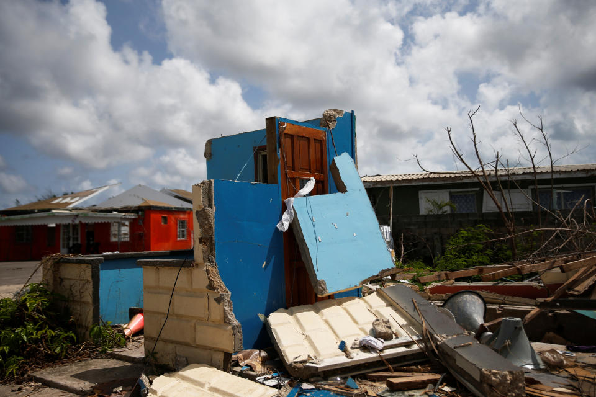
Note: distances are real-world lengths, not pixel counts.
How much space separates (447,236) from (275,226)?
8214 mm

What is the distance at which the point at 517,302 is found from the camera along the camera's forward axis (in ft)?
19.3

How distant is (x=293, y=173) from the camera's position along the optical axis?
5902mm

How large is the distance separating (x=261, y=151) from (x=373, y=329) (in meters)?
3.79

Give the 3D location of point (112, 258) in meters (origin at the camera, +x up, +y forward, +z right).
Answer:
(-1.07, 7.06, -3.26)

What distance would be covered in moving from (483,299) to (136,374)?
4.40 metres

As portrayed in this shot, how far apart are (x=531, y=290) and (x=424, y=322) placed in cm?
302

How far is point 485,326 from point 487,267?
103 inches

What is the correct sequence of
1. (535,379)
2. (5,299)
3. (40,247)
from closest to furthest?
(535,379) < (5,299) < (40,247)

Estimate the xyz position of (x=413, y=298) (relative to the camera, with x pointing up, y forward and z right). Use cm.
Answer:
(-124, 495, 142)

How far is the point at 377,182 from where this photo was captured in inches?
591

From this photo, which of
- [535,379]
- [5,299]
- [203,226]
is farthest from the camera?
[5,299]

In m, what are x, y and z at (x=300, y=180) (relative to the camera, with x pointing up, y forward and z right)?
(0.27, 6.08, 0.04)

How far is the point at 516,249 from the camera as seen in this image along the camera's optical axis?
9.81 meters

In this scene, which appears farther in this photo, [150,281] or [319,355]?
[150,281]

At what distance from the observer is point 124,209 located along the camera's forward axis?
77.1 ft

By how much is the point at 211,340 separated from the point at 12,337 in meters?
3.14

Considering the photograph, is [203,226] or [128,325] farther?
[128,325]

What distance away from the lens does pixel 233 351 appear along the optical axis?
13.9 feet

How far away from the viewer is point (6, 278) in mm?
14039

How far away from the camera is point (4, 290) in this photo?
10.5m

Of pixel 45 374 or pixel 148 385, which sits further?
pixel 45 374

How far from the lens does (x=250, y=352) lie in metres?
4.66
